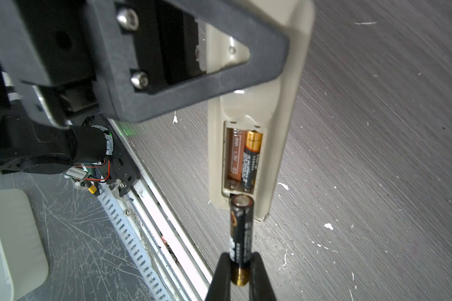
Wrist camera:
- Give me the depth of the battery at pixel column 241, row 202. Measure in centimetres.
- 7.6 cm
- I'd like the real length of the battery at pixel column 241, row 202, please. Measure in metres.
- 0.042 m
